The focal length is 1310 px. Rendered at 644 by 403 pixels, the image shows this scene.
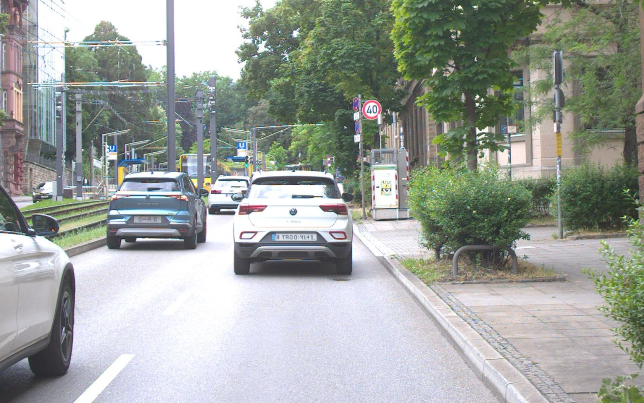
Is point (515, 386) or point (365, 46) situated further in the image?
point (365, 46)

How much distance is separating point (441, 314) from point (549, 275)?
3.03m

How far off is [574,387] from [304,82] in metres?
49.2

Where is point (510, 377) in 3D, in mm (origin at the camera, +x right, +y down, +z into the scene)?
(1290, 1191, 8933)

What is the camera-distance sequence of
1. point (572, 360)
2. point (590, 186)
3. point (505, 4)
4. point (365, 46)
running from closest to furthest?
point (572, 360)
point (505, 4)
point (590, 186)
point (365, 46)

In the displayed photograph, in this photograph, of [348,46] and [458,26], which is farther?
[348,46]

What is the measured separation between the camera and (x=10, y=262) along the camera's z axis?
766 cm

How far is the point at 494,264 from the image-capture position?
632 inches

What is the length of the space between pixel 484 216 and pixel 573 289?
1.55 m

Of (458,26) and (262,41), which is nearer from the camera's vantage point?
(458,26)

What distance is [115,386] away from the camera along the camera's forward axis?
9.38 metres

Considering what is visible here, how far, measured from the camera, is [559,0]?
17.4m

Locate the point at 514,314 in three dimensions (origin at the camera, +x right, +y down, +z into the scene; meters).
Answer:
(1.83, 1.07, 12.46)

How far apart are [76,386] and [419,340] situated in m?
3.62

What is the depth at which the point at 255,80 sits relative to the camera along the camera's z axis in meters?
64.4

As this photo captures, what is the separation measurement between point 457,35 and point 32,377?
924cm

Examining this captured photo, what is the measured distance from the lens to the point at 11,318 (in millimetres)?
7610

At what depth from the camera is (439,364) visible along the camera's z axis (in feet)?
34.0

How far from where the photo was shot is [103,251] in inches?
991

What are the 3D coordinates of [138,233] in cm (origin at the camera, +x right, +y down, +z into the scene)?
(-352, 60, 2510)

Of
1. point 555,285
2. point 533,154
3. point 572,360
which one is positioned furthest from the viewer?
point 533,154

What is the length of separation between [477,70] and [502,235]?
2.25 meters

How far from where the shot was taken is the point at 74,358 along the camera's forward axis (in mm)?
10764
